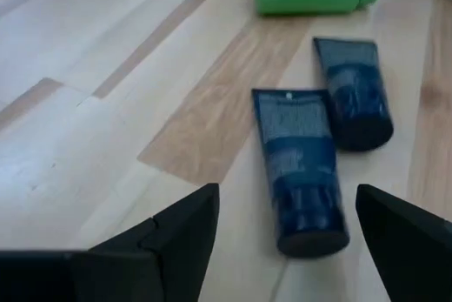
In the wrist view, how should the gripper be shifted to sit in line with the dark navy tube seen at (291, 113)? -> 0.2 in to the right; 0.8 in up
What's the end-effector-frame vertical offset between the gripper's line and the bright green mini bottle seen at (277, 1)? -> 3.3 in up
Tool tip moves 4 in along its heading. Still short of the bright green mini bottle seen at (277, 1) afterwards? -> yes
How far off is the dark navy tube seen at (291, 113) from whoever took this picture? -> about 6.0 in
